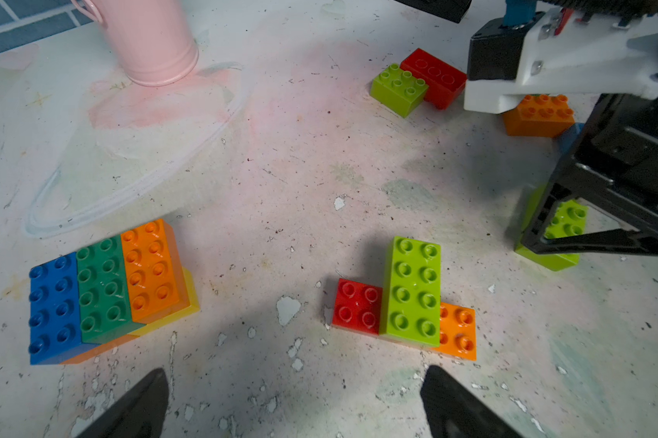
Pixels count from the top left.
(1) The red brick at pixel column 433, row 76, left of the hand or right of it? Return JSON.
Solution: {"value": "right"}
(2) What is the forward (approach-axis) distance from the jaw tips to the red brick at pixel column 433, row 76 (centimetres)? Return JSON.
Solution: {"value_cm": 23.7}
